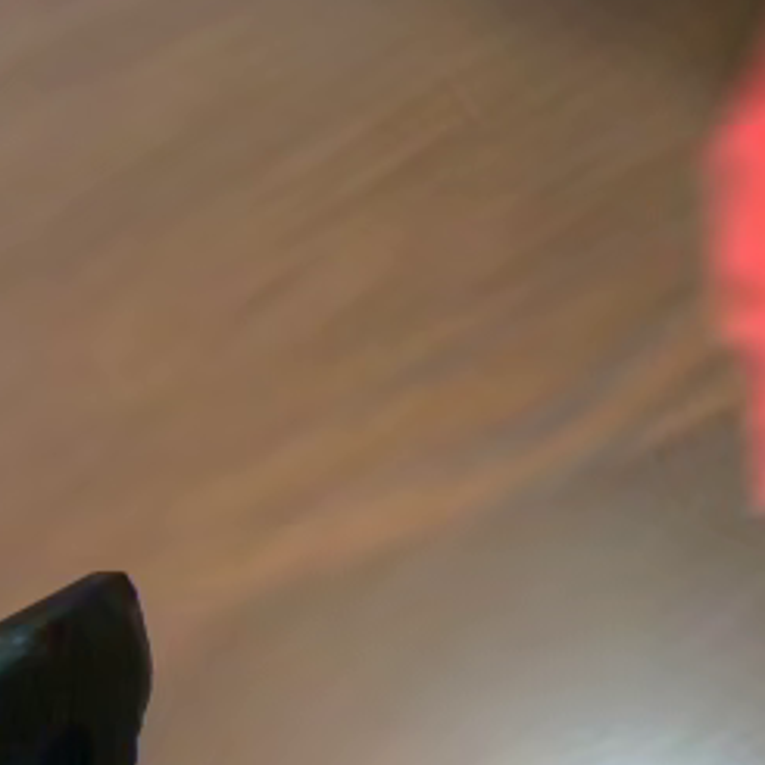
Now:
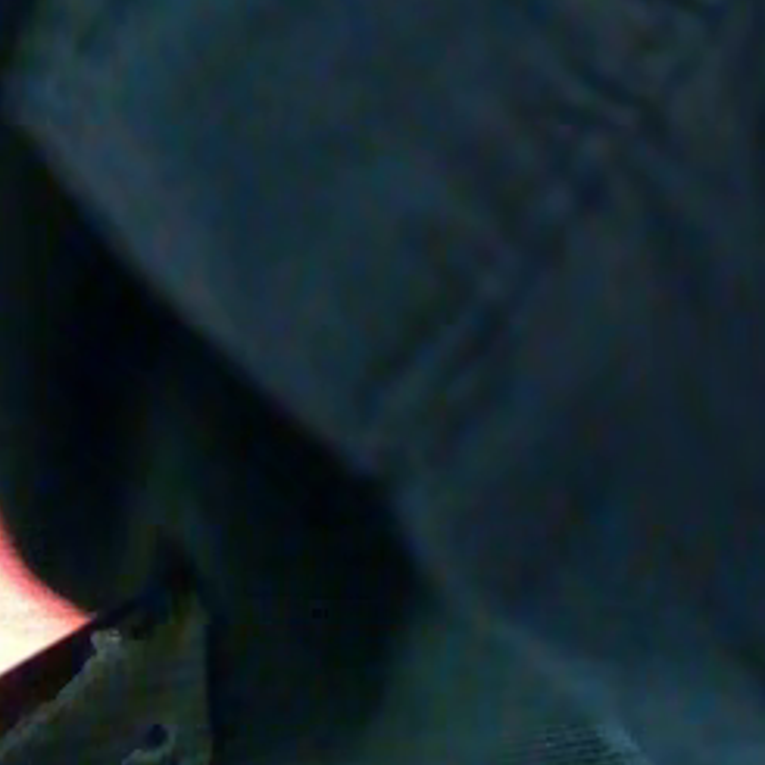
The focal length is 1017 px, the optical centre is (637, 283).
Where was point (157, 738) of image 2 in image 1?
on the gripper
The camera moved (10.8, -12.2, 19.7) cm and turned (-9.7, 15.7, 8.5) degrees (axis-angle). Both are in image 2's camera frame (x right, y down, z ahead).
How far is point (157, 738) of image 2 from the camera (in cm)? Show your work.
Match in image 1: it moves with the camera, so can't triangulate
Estimated depth: about 8.4 cm
